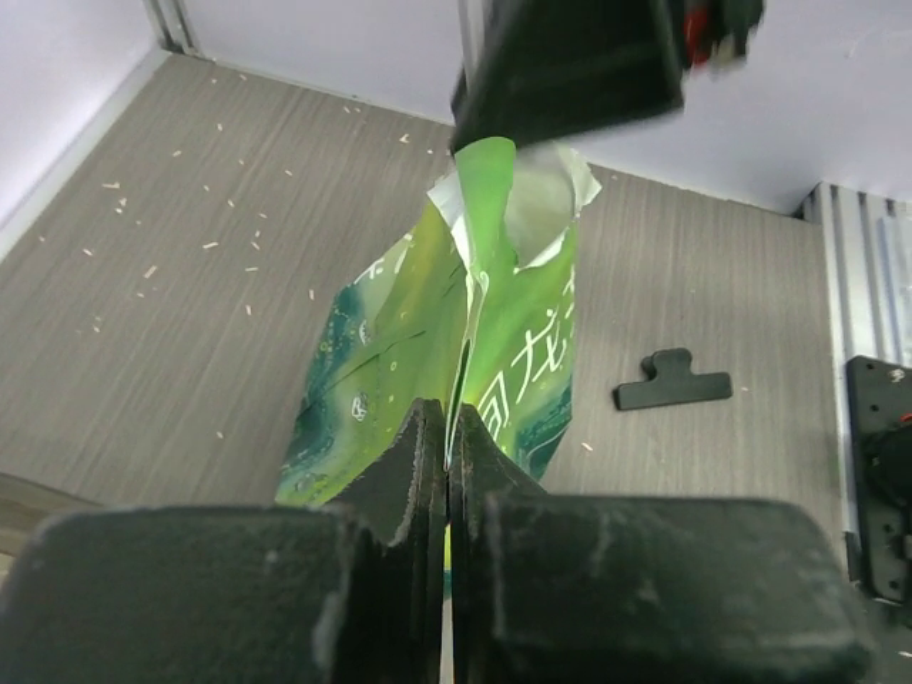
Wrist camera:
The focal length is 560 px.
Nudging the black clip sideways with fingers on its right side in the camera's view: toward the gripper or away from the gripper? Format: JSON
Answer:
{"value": "toward the gripper"}
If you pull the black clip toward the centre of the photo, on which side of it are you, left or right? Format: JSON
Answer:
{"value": "left"}
